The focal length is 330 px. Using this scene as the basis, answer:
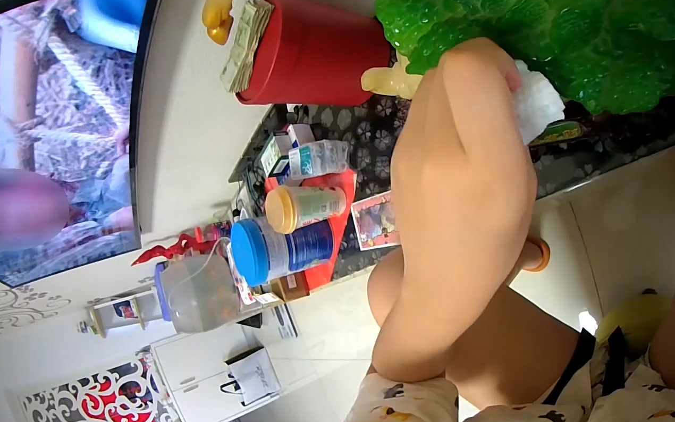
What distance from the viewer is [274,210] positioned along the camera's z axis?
0.546 meters

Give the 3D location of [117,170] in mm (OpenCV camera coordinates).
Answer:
(-490, -107, 601)

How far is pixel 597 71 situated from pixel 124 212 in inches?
39.31

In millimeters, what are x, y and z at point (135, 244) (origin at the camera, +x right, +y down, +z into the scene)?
(-745, 88, 1022)

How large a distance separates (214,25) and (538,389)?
508 millimetres

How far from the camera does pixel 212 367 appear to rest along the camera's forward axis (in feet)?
6.867

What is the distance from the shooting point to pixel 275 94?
16.64 inches

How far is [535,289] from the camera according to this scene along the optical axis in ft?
2.145

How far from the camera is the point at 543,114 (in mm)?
112

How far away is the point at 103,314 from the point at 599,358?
2726 millimetres

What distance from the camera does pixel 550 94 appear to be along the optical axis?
0.359ft

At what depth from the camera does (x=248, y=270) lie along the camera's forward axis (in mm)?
581

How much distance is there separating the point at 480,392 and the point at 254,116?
0.734 m

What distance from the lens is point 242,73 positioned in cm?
43.0

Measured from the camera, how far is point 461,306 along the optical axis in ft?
0.530

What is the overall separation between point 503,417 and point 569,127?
283 mm

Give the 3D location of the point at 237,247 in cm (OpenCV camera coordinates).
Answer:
(-19.5, 6.5, 61.3)
